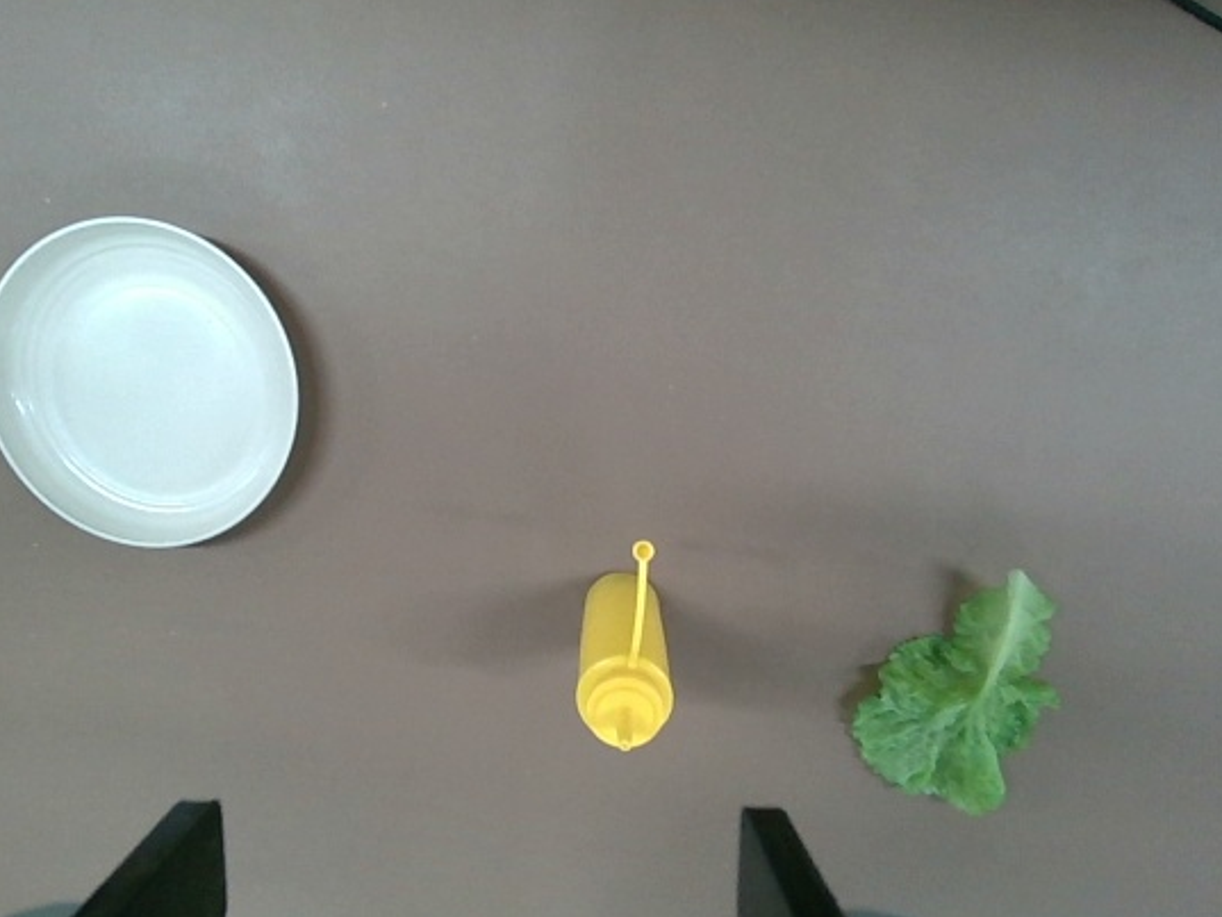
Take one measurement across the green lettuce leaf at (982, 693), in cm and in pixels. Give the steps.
Real size ≈ 10.1 cm
Edge pixels: (899, 645), (1035, 723)
Size in pixels = √((1035 − 899)² + (723 − 645)²) = 157 px
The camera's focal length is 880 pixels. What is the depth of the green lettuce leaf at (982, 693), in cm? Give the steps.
Depth = focal length × real size / size in pixels = 880 × 10.1 / 157 = 56.6 cm
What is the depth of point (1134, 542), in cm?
54.1
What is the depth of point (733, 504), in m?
0.551
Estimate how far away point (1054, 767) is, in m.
0.580
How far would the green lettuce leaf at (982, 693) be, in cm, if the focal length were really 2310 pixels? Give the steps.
Depth = focal length × real size / size in pixels = 2310 × 10.1 / 157 = 148.6 cm
